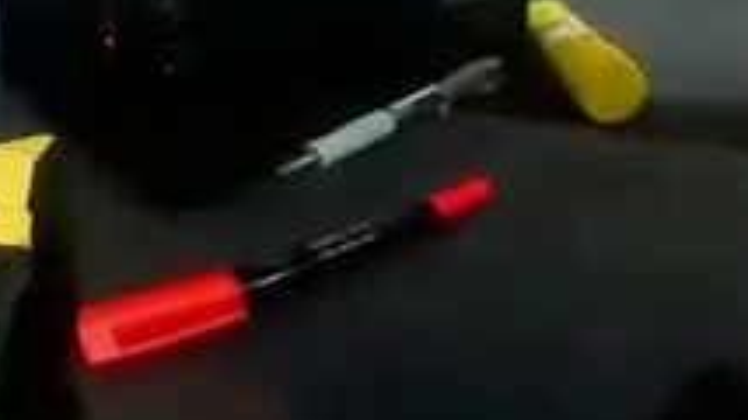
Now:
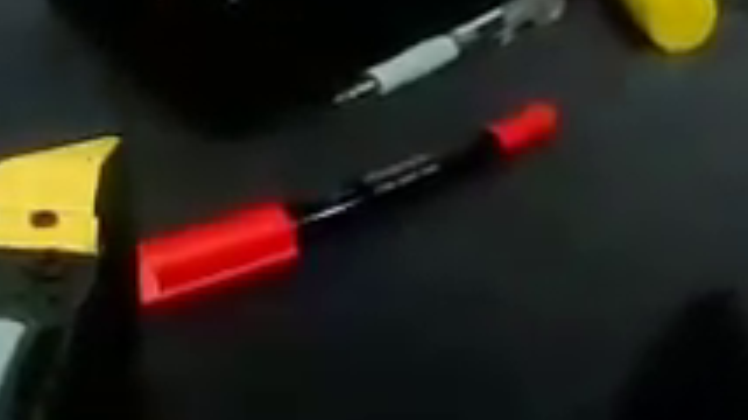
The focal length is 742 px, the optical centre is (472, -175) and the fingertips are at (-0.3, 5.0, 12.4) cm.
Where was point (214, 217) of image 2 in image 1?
[163, 281]
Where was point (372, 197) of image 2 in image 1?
[317, 263]
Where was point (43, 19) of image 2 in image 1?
out of view
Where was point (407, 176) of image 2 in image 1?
[350, 243]
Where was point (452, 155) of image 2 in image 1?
[393, 223]
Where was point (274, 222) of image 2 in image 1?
[222, 286]
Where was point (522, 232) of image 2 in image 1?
[470, 292]
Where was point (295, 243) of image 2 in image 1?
[244, 306]
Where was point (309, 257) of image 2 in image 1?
[258, 321]
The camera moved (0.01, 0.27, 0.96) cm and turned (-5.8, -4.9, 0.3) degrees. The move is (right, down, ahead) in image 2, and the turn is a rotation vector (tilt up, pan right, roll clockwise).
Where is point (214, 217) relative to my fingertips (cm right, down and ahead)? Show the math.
Same point in image 1: (163, 281)
Lens distortion: too large to triangulate
Depth by eye: about 15.6 cm
Right of the camera: about -6.4 cm
Down from the camera: about 9.6 cm
Offset = (right, down, depth) - fingertips = (-6.4, 9.6, 15.6) - (-0.3, 5.0, 12.4) = (-6.1, 4.6, 3.2) cm
Between the fingers? no
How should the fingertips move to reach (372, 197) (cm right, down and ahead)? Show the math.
Same point in image 1: (317, 263)
Lens distortion: too large to triangulate
Depth by eye: about 16.5 cm
Right of the camera: about -2.5 cm
Down from the camera: about 9.2 cm
Offset = (right, down, depth) - fingertips = (-2.5, 9.2, 16.5) - (-0.3, 5.0, 12.4) = (-2.2, 4.2, 4.1) cm
Between the fingers? no
